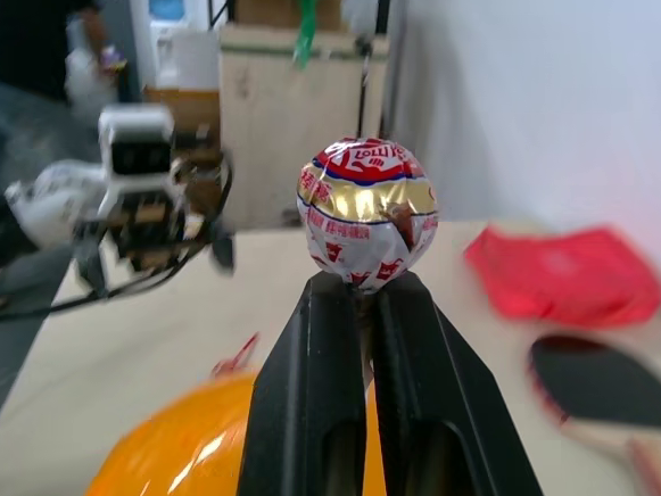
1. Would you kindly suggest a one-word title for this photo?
Lollipop
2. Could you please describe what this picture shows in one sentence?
A black two-fingered gripper holds a wrapped lollipop above a light-coloured table, with a shiny orange object, a red item and another robot arm blurred around it.
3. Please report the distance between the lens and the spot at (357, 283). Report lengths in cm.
8.1
